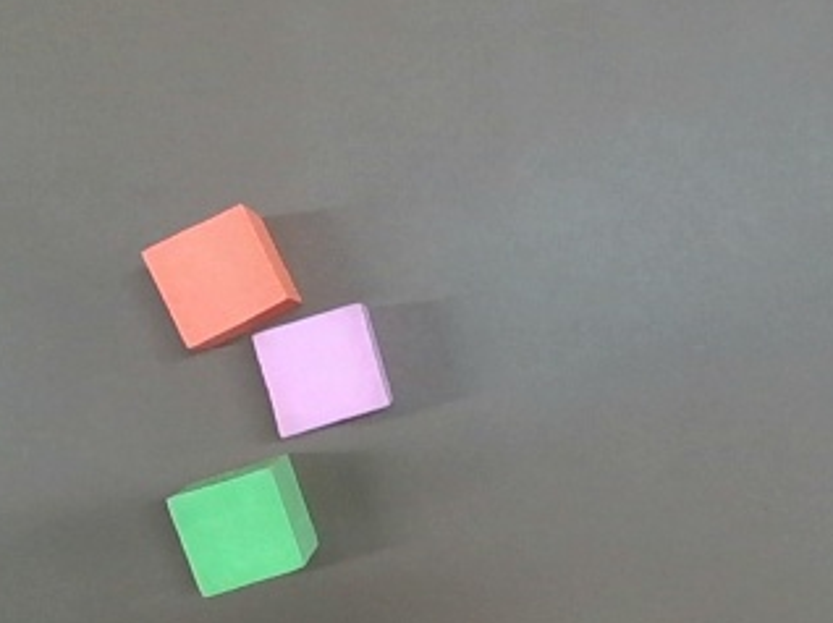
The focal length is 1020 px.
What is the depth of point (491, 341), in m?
0.617
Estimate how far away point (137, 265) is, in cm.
61.4
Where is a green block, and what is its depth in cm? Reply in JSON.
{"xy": [244, 522], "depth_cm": 55.4}
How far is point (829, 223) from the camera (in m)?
0.617
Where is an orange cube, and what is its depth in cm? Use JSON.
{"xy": [221, 273], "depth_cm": 55.6}
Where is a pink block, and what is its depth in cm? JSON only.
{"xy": [320, 359], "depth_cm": 55.9}
